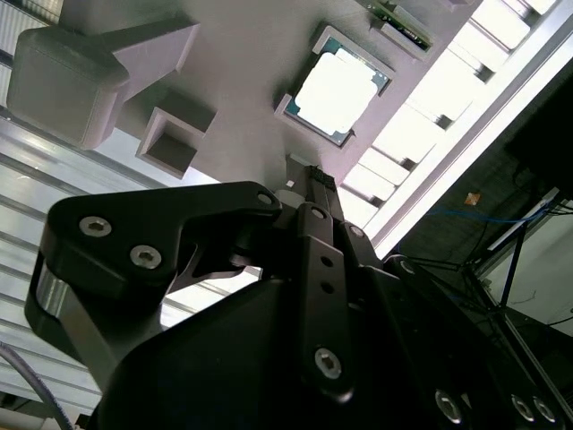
A grasp on the cpu requires a jaw opening of about 4.4 centimetres.
